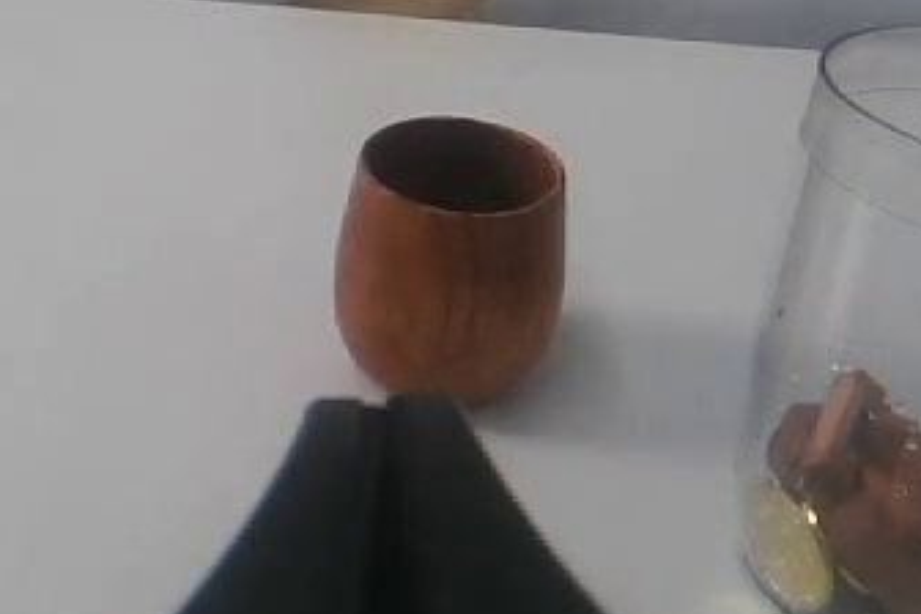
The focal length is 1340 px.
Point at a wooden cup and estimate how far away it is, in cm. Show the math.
Location: (453, 228)
Opposite edges: (341, 246), (562, 269)
Span in the image = √((562 - 341)² + (269 - 246)²) = 222 px
Physical span ≈ 6.9 cm
Depth = focal length · physical span / span in the image = 1340 · 6.9 / 222 = 41.6 cm
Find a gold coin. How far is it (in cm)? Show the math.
Location: (788, 549)
Opposite edges: (761, 487), (811, 612)
Span in the image = √((811 - 761)² + (612 - 487)²) = 135 px
Physical span ≈ 3.5 cm
Depth = focal length · physical span / span in the image = 1340 · 3.5 / 135 = 34.7 cm
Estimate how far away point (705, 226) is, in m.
0.563
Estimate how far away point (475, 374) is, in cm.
41.8
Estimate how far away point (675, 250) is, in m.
0.542
